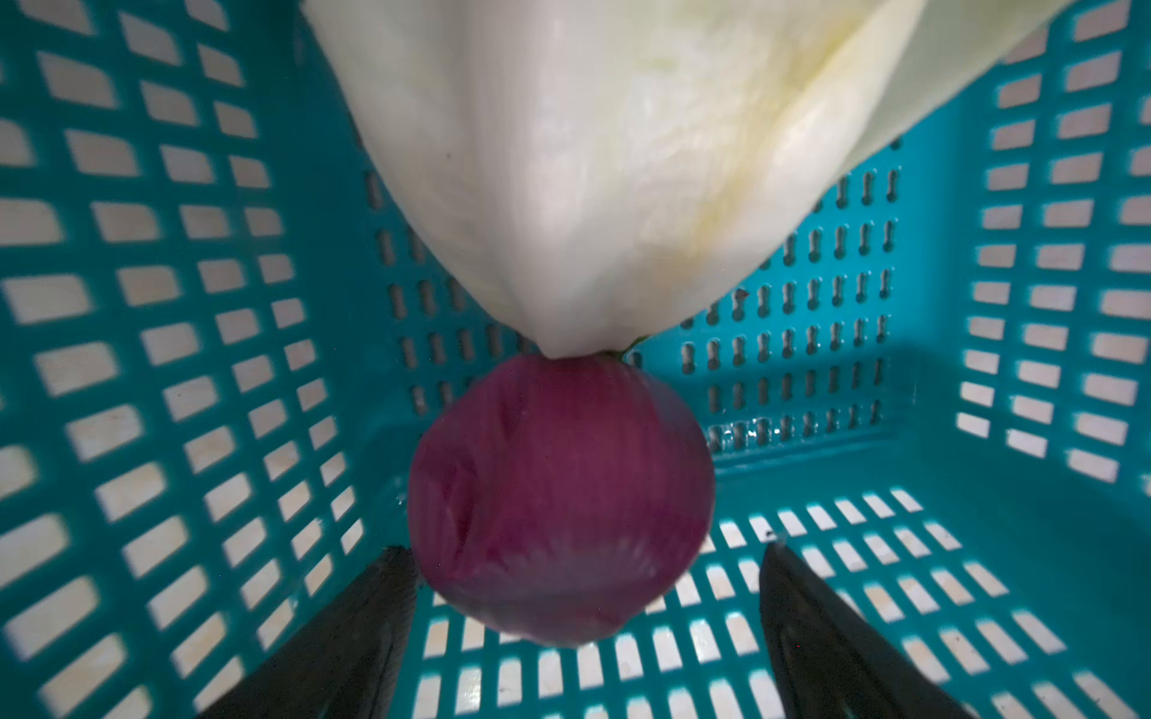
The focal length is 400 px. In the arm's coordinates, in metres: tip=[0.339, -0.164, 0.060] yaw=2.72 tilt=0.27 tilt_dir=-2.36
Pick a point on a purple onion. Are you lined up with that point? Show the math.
Purple onion: at (561, 498)
Spot straight below the gripper: (578, 574)
Error right in the image ≈ -0.004 m
Error up in the image ≈ 0.028 m
Image right, in the arm's axes = (cos(yaw), sin(yaw)) = (cos(2.72), sin(2.72)) = (-0.912, 0.409)
Image up, in the arm's axes = (-sin(yaw), cos(yaw)) = (-0.409, -0.912)
Move = error right × image right + error up × image up = -0.004 × (-0.912, 0.409) + 0.028 × (-0.409, -0.912) = (-0.008, -0.027) m
Target = tip + move = (0.339, -0.164) + (-0.008, -0.027) = (0.331, -0.191) m
Distance to move = √((-0.008)² + (-0.027)²) = 0.028 m
Lined up (within 0.02 m)? 0.028 ≥ 0.02, so no
